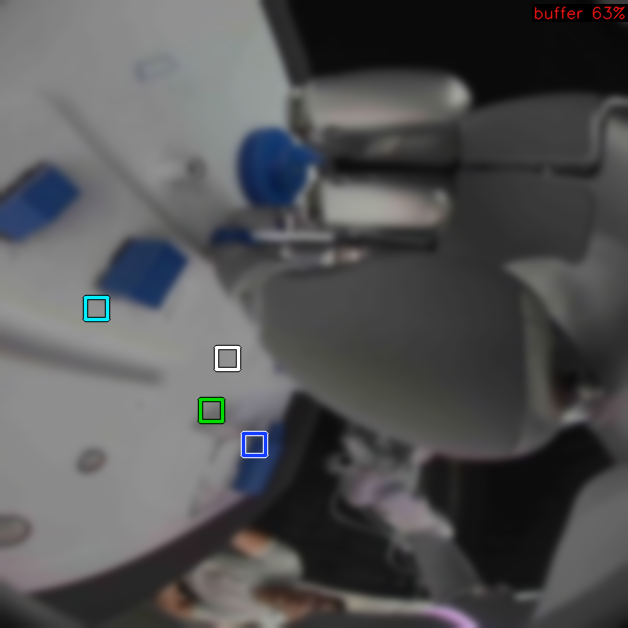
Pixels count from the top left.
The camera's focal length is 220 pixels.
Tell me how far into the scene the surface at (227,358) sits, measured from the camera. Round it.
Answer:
about 15 centimetres
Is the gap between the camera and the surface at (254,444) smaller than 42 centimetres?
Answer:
yes
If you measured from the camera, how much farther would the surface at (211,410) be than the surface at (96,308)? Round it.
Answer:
about 9 centimetres
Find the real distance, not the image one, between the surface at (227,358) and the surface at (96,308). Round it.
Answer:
about 10 centimetres
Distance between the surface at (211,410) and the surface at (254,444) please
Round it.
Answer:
about 7 centimetres
